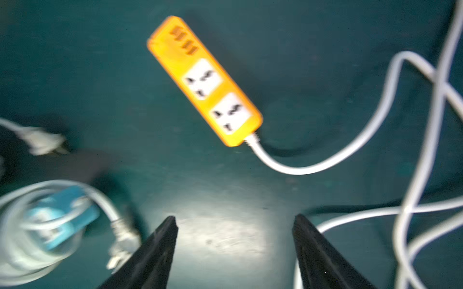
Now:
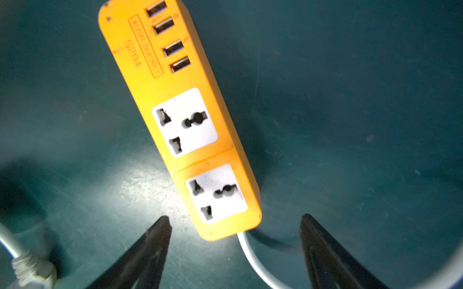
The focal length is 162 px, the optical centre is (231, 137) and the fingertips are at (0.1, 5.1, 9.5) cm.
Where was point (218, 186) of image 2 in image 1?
[229, 107]
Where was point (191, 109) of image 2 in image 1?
[203, 71]
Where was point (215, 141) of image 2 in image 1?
[220, 82]
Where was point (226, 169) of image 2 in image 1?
[231, 96]
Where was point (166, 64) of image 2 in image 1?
[184, 53]
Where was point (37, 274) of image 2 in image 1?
[130, 231]
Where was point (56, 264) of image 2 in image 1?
[139, 230]
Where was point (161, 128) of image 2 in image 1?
[189, 86]
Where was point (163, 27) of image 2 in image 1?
[179, 37]
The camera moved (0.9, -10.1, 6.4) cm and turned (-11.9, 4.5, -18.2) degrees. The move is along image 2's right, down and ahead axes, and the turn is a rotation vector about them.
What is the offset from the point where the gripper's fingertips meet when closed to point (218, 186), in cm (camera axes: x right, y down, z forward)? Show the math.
Match in image 1: (229, 107)
Lens distortion: small
Corrected for the turn = (229, 107) rotated by (11.9, -4.5, 18.2) degrees = (232, 70)
Disparity in y = 70 − 186 = -116 px
Pixels from centre = 70 − 137 = -67 px
Depth = (focal length × move down − pixels from centre × move ahead) ÷ disparity = (162 × (-10.1) − (-67) × 6.4) ÷ (-116) = (-1636.2 − (-428.8)) ÷ (-116) = -1207.4 ÷ (-116) = 10.4 cm
Right of the camera ≈ -0.8 cm
Down from the camera ≈ 2.9 cm
From the fingertips = (right, down, depth) − fingertips = (-0.8, 2.9, 10.4) − (0.1, 5.1, 9.5) = (-0.9, -2.2, 0.9) cm
Would the fingertips close on that exact spot? no
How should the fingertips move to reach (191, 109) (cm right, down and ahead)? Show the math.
Match in image 1: (203, 71)
Lens distortion: small, but non-square pixels can throw off triangulation
Estimated depth ≈ 10.3 cm
Right of the camera ≈ -2.5 cm
Down from the camera ≈ -1.6 cm
From the fingertips = (right, down, depth) − fingertips = (-2.5, -1.6, 10.3) − (0.1, 5.1, 9.5) = (-2.6, -6.7, 0.8) cm
Would the fingertips close on that exact spot? no
